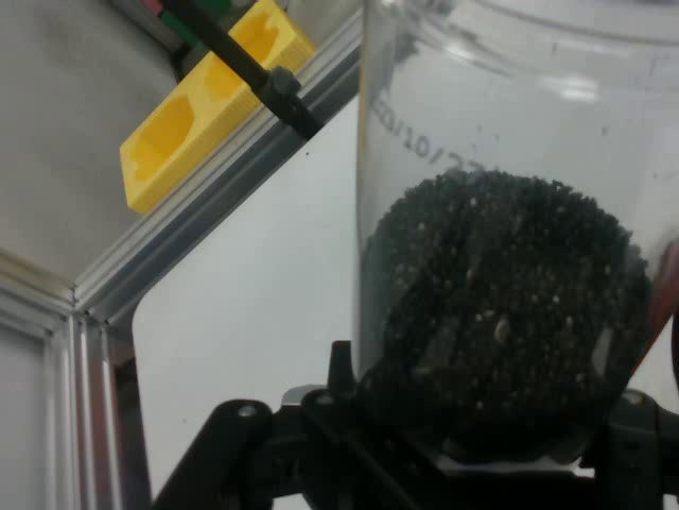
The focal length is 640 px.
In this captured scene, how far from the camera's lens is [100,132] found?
993 mm

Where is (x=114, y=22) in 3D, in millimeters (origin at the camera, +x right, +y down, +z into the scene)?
(-446, -458, 1280)

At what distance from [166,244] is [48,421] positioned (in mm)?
196

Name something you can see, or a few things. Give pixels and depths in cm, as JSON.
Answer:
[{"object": "yellow block", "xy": [207, 101], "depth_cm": 67.1}]

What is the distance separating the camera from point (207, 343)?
0.498 metres

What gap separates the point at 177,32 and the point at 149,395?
3.584ft

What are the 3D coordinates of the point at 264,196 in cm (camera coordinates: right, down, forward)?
(-6.1, -4.8, 52.3)

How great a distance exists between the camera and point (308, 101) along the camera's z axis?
62.4 centimetres

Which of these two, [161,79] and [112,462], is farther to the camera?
[161,79]

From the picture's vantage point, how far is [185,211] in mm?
642

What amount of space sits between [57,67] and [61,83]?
0.037m

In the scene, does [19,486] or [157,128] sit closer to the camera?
[19,486]

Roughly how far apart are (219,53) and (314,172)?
0.396 feet

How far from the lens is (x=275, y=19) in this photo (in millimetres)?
673

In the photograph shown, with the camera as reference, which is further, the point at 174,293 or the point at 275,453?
the point at 174,293

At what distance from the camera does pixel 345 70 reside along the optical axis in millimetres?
618

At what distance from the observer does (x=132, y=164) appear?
70.2 cm

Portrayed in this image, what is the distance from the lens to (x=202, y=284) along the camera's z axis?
52.4 centimetres
